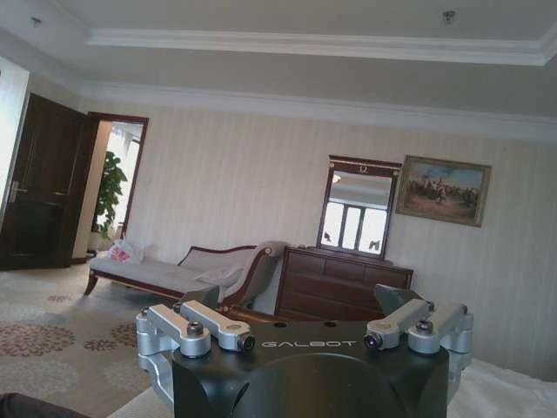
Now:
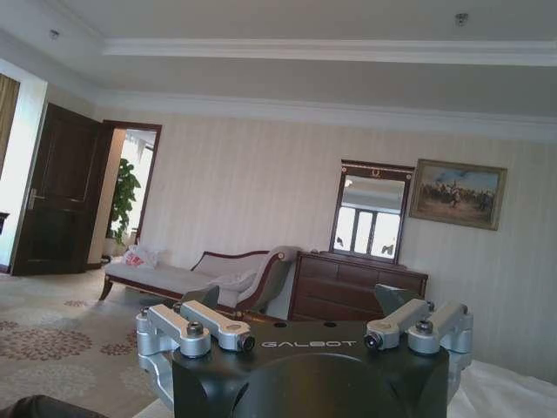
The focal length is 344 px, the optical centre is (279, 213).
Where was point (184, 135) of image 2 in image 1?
[171, 128]
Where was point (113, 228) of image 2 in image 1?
[99, 222]
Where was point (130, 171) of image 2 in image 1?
[117, 165]
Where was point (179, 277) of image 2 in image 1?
[166, 272]
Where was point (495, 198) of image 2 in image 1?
[480, 195]
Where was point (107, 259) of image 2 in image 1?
[92, 254]
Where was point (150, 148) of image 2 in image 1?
[137, 141]
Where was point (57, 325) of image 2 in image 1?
[40, 320]
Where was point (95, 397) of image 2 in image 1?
[77, 393]
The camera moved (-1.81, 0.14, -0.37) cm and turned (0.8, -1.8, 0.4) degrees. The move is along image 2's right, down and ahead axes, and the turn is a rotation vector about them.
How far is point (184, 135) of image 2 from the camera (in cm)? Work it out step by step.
Same point in image 1: (171, 128)
Lens distortion: small
Corrected for the turn = (171, 128) rotated by (-0.8, 1.8, -0.4) degrees = (183, 135)
Disparity in x = 183 - 184 = -1 px, too small to triangulate
Estimated depth ≈ 420.1 cm
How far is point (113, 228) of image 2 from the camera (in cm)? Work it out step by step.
Same point in image 1: (99, 222)
Lens distortion: small
Corrected for the turn = (99, 222) rotated by (-0.8, 1.8, -0.4) degrees = (113, 228)
Disparity in x = 113 - 113 = 0 px, too small to triangulate
Estimated depth ≈ 504.2 cm
